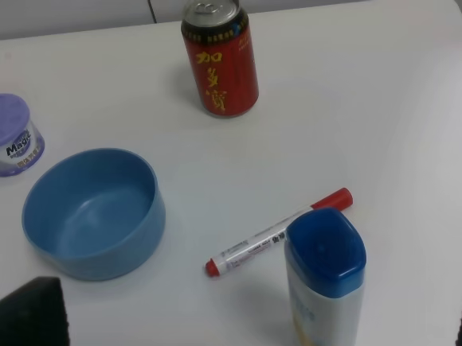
Prompt: how far do I still have to push forward to be even with the purple-lidded tub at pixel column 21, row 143
Give it in inches. Leave out the unit.
Response: 14.1

Prompt: How far is the blue bowl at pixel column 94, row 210 from the end effector fingertips, in inches? Leave out the unit.
Response: 14.1

Prompt: Estimate how far the purple-lidded tub sits to the left or right of the gripper tips. Give it in inches.
Response: 9.0 to the left

